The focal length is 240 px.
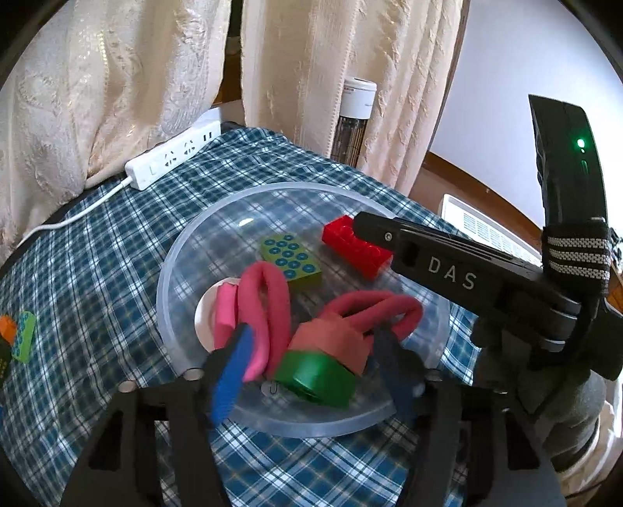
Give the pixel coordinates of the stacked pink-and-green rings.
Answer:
(322,358)

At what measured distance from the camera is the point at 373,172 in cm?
109.2

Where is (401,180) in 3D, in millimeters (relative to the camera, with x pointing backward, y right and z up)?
(-1303, 532, 498)

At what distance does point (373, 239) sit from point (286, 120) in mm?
456

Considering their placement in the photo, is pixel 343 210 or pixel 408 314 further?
pixel 343 210

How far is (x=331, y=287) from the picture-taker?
0.677 ft

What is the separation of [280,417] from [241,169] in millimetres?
308

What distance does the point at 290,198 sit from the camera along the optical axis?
0.270 metres

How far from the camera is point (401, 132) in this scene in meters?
0.977

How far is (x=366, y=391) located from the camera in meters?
0.152

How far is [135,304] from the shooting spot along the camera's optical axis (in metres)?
0.169

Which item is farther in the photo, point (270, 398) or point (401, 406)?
point (270, 398)

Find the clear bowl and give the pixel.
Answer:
[175,252]

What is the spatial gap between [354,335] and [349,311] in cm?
3.1

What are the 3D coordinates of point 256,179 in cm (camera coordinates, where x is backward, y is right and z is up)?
(-30.0, -7.5, 11.3)

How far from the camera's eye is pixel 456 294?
0.073 metres

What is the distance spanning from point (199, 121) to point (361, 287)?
0.386 metres

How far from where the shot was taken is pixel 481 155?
68.88 inches

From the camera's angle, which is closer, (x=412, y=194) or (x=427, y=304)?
(x=427, y=304)
